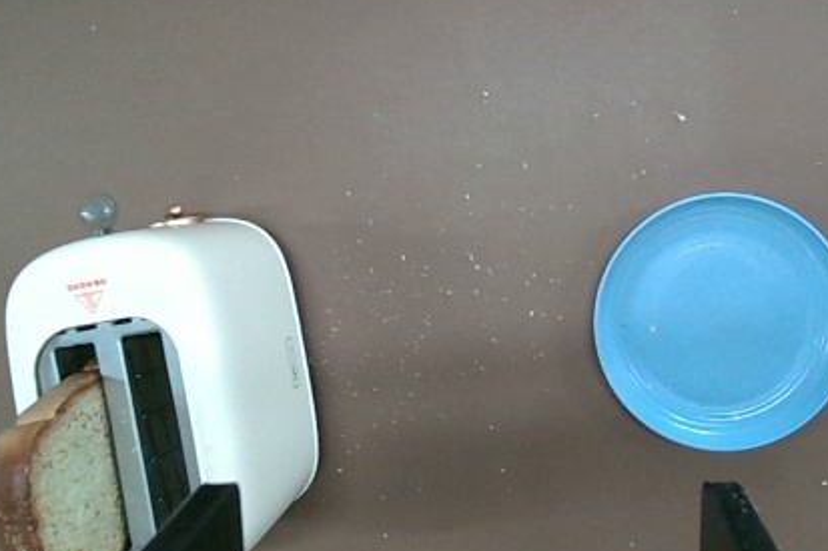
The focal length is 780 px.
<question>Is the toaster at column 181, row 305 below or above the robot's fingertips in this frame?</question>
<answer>above</answer>
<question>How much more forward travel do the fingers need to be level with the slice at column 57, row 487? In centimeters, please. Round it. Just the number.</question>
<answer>24</answer>
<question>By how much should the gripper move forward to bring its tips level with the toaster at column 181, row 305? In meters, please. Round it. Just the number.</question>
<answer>0.29</answer>
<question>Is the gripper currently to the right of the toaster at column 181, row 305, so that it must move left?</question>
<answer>yes</answer>
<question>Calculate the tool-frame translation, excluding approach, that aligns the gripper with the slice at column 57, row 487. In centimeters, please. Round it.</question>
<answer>24 left, 11 down</answer>
